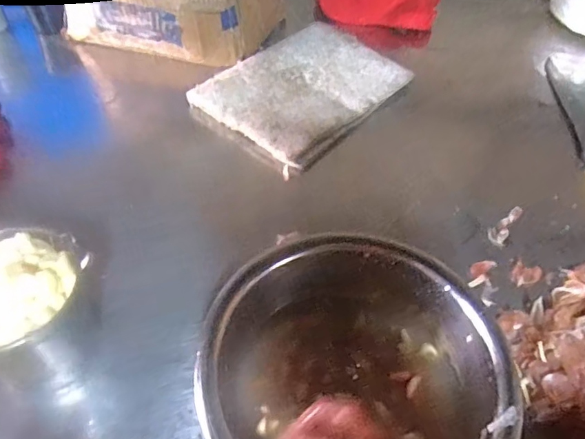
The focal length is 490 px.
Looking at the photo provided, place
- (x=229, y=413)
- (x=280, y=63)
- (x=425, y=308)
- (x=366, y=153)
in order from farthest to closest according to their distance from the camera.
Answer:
(x=280, y=63) → (x=366, y=153) → (x=425, y=308) → (x=229, y=413)

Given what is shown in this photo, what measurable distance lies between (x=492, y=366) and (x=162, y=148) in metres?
0.748

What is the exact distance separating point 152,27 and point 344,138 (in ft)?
1.222

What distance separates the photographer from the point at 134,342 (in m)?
0.576

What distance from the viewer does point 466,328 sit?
1.667 feet

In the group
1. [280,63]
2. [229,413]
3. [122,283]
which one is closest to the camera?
[229,413]

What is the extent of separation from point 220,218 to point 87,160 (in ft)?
1.715

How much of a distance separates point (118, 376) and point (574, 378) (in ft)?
1.627

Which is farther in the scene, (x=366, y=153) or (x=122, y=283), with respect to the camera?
(x=366, y=153)

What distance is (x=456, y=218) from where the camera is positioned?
0.705m

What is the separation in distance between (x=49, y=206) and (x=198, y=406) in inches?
17.66

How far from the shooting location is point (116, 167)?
1.052m

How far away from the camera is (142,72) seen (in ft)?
3.062

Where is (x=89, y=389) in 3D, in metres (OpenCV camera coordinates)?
(-0.220, 0.183, 0.535)

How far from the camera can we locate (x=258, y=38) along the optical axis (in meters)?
0.919

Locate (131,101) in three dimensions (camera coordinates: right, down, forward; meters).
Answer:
(-0.315, -0.232, 0.968)

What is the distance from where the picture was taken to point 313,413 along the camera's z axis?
34.8 centimetres

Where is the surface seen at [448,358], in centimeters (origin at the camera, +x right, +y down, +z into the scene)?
(16.8, 14.9, 53.1)

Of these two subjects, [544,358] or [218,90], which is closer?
[544,358]

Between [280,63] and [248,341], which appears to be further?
[280,63]

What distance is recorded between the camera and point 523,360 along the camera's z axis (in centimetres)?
56.2

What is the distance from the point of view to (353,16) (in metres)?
1.032

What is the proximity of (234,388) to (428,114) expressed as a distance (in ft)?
1.884
